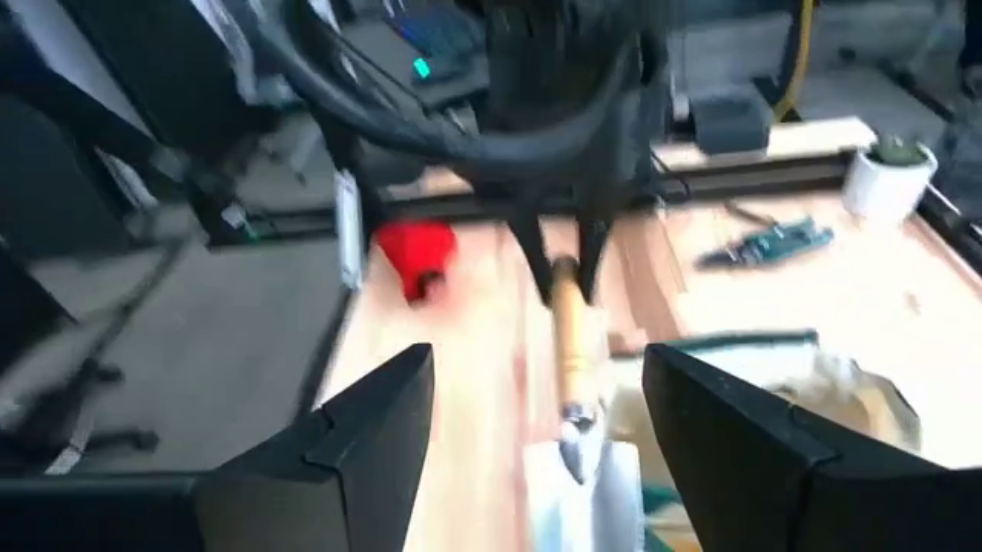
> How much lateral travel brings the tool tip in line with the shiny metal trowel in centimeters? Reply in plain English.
About 2.1 centimeters to the right.
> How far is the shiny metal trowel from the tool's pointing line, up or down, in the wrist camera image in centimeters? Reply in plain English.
I'd say 8.7 centimeters down.
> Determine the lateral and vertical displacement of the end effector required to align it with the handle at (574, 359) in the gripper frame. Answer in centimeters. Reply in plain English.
It's 2.4 centimeters to the right and 6.5 centimeters down.
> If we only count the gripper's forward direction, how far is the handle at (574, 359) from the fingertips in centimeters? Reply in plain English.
11.1 centimeters forward.
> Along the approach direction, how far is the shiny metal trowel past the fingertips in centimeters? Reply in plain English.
Roughly 6.3 centimeters ahead of the tips.
